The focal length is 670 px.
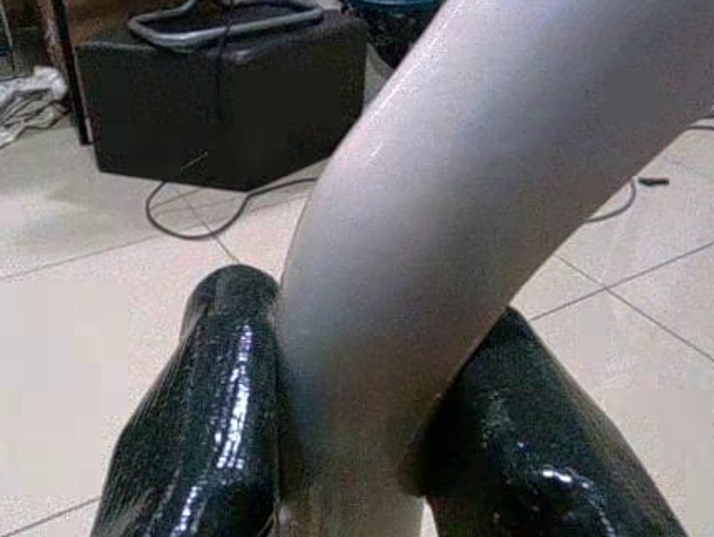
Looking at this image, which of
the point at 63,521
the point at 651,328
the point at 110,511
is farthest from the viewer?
the point at 651,328

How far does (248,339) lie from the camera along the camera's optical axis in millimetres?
67

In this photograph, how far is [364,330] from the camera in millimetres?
64

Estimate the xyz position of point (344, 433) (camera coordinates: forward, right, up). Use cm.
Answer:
(7.1, -0.1, -1.7)

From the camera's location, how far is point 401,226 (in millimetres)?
61

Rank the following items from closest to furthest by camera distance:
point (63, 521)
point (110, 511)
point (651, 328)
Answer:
1. point (110, 511)
2. point (63, 521)
3. point (651, 328)

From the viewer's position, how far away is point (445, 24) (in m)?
0.064

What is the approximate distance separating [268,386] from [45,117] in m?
1.743

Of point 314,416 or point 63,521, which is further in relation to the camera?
point 63,521

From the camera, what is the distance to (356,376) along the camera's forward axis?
67 mm

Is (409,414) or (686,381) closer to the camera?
(409,414)

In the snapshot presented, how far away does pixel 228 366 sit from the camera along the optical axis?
0.062 m

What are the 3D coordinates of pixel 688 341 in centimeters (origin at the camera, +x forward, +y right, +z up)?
(104.9, 48.3, -10.7)

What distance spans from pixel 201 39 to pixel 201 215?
331 millimetres

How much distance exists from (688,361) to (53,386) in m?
0.901

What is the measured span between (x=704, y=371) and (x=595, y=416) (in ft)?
3.452

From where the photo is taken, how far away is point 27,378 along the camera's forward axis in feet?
3.050

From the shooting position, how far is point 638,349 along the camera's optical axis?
1.028 metres

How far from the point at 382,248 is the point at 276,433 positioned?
0.022 m

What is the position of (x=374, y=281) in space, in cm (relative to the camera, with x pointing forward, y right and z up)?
(6.3, 0.1, -0.1)

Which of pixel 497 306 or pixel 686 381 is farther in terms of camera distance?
pixel 686 381

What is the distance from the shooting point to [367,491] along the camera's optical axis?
7.8 cm
